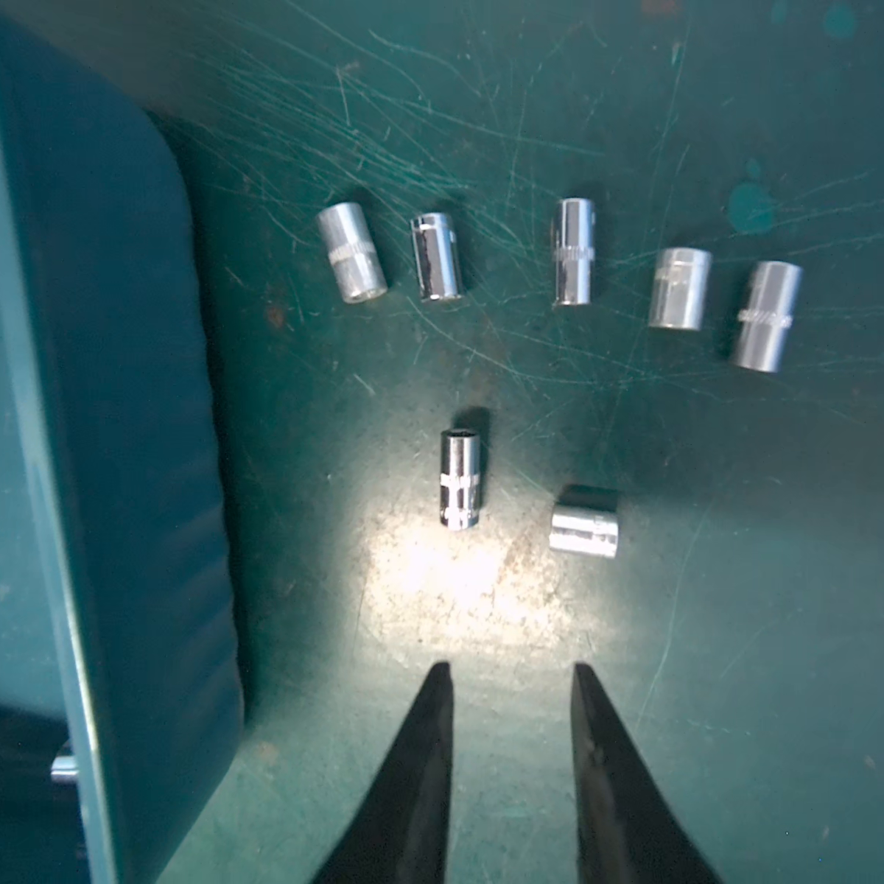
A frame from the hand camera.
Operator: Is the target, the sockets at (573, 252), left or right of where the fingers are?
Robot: Right.
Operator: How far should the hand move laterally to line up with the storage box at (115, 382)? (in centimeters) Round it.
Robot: Left by 9 cm.
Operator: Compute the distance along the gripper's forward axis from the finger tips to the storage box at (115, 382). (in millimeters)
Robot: 40 mm.
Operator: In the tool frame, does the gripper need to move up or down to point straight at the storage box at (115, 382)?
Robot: Up.
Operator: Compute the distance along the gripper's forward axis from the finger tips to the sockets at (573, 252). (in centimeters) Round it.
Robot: 7 cm.
